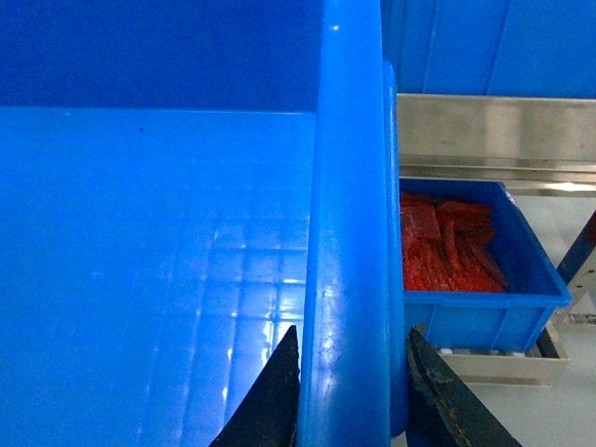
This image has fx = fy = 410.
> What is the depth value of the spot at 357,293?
roughly 7.9 centimeters
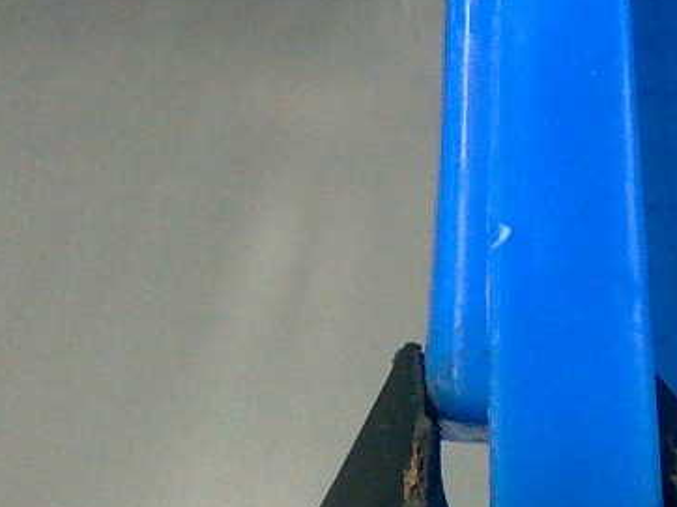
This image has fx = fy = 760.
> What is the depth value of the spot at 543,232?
roughly 7.2 centimeters
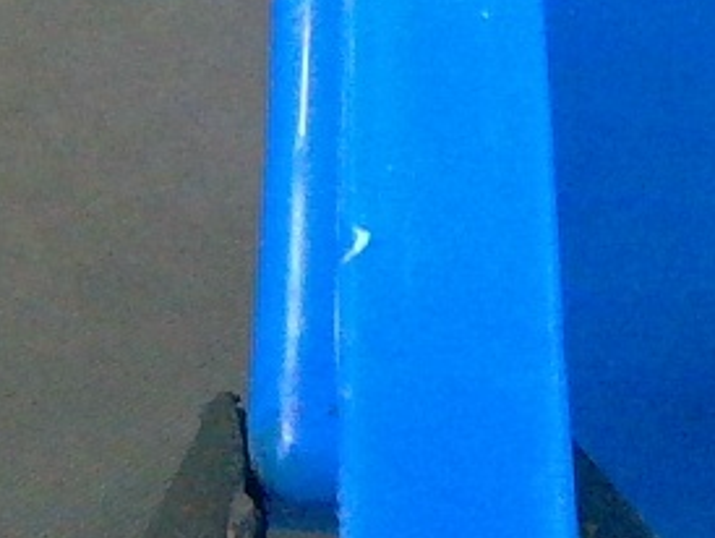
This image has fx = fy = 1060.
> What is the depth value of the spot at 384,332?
roughly 7.0 centimeters
